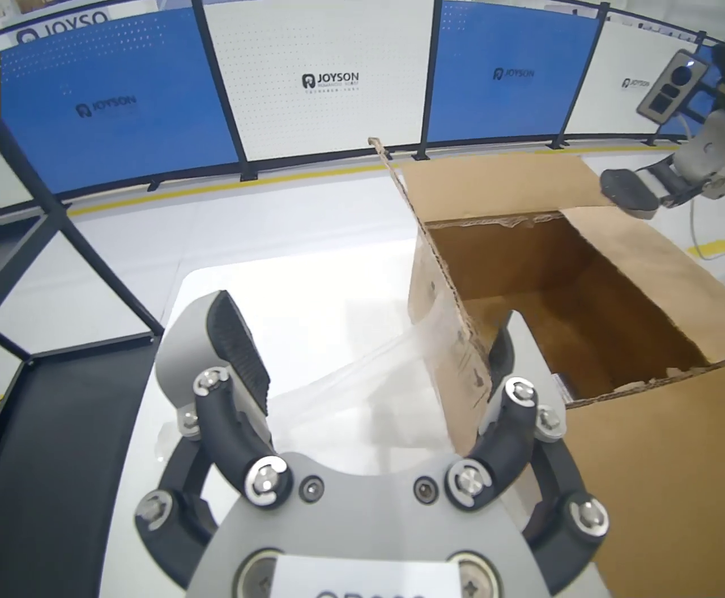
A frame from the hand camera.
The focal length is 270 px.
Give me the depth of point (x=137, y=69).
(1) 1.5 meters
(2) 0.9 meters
(1)

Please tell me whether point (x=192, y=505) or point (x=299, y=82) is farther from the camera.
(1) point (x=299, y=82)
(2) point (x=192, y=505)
(1)

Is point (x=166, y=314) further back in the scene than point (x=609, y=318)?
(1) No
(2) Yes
(2)

